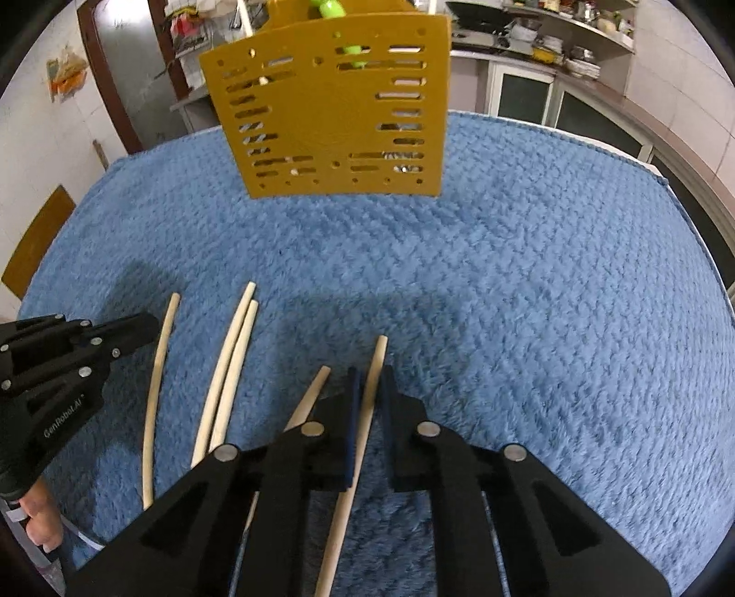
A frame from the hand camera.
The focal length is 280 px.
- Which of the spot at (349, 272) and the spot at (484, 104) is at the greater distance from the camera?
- The spot at (484, 104)
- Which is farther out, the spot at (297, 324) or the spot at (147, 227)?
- The spot at (147, 227)
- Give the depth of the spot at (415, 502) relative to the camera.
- 95 millimetres
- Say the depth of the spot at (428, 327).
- 138 millimetres
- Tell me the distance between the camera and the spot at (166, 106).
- 1048 millimetres
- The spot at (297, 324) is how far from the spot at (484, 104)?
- 1197 millimetres
